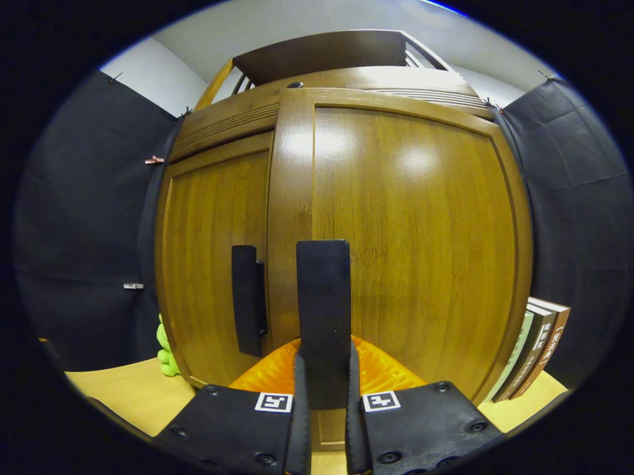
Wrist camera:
How much distance separates the camera from pixel [259, 87]?
(a) 16.8 cm
(b) 53.6 cm
(c) 30.0 cm
-> (c)
Pixel [490, 221] is how far from the camera?
(a) 16.2 cm
(b) 27.5 cm
(c) 5.6 cm
(d) 9.5 cm
-> (a)
Pixel [162, 297] is it farther from camera than pixel [491, 180]?
(a) Yes
(b) No
-> (a)
In terms of depth, which comes first from the camera: pixel [246, 261] or pixel [165, 330]?
(a) pixel [165, 330]
(b) pixel [246, 261]
-> (b)
